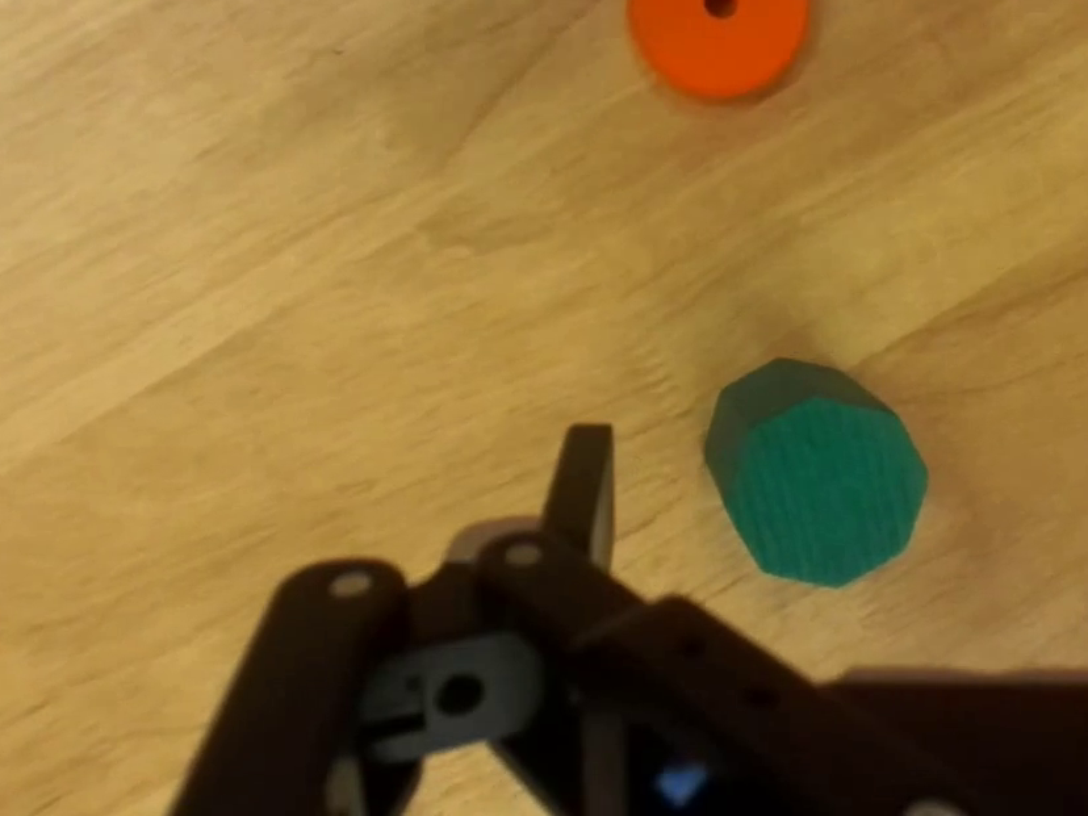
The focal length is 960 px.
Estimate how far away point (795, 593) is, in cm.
22.7
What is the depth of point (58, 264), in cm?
19.7
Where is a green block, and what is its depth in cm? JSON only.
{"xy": [816, 465], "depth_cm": 18.1}
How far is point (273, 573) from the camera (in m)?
0.212
